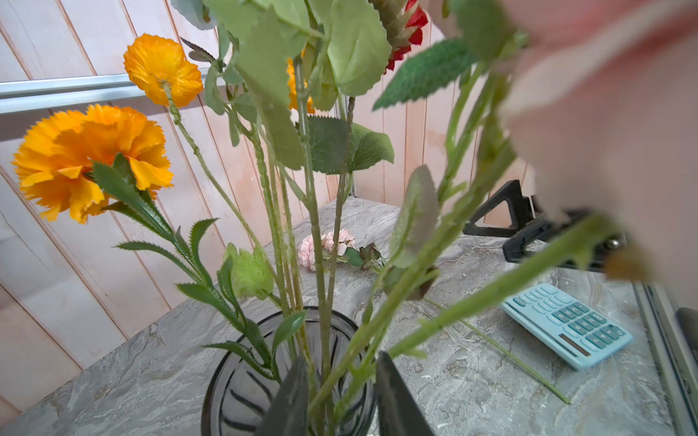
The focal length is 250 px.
The point at <124, 42> sits 37.4 cm from the camera.
The estimated depth of the point at <508, 392> from the camera is 31.3 cm.
From the viewpoint of this photo, the light blue calculator at <569, 325> is 35.4 cm away.
Seen from the camera, the point at <156, 17> lies at a depth of 39.9 cm.
The point at <182, 72> lies at roughly 22.9 cm from the camera.
The direct distance between the light blue calculator at <569, 325> and the point at <171, 315> works out to 67.0 cm.
The Euclidean distance from the point at <156, 17> to the point at <605, 374> measures 81.3 cm.
Relative to the camera, the point at <85, 264> sits at a depth of 37.3 cm.
